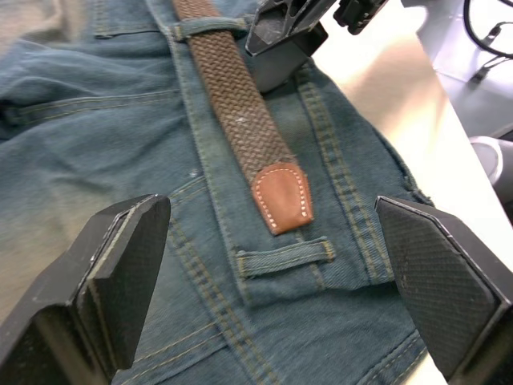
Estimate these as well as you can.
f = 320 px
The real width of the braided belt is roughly 29 millimetres.
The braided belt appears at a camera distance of 192 millimetres.
